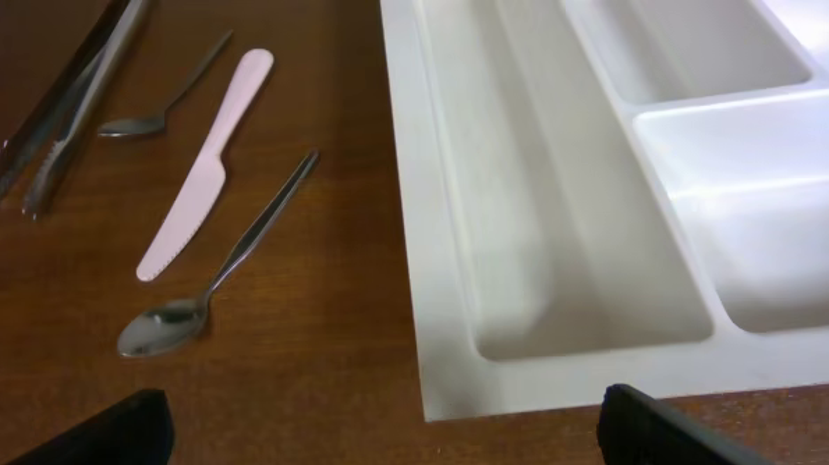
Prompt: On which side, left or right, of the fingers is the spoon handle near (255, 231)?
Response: The answer is left.

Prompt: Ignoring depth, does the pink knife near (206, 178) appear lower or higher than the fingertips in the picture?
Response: In the picture, the pink knife near (206, 178) appears higher than the fingertips.

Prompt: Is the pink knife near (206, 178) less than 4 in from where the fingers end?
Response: nope

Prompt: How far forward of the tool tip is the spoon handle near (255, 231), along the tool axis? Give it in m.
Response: Around 0.145 m forward.

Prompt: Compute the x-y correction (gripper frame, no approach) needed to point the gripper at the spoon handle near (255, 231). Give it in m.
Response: Move the gripper 0.069 m left and 0.022 m down.

